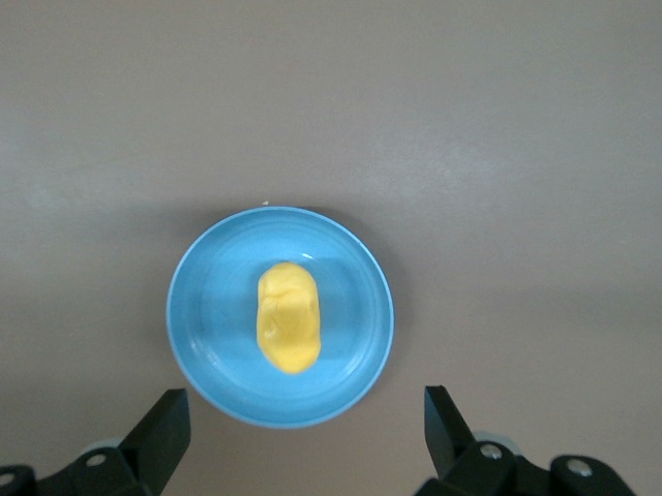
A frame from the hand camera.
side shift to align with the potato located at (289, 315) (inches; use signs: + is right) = -0.9
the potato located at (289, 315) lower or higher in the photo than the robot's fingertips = higher
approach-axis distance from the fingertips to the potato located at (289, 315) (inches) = 5.7
